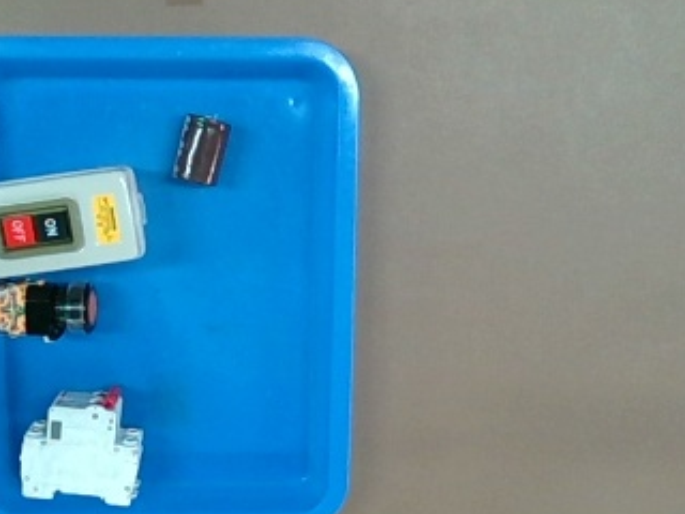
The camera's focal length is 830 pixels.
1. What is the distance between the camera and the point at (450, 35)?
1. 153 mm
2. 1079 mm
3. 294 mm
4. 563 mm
4
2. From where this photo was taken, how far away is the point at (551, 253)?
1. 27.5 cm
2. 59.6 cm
2
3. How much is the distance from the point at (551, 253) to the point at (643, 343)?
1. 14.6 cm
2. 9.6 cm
2
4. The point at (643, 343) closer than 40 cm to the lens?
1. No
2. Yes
1
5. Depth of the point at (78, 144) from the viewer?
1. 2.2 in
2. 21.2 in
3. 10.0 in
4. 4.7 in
2
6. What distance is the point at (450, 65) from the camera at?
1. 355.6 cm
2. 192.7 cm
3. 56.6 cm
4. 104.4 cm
3
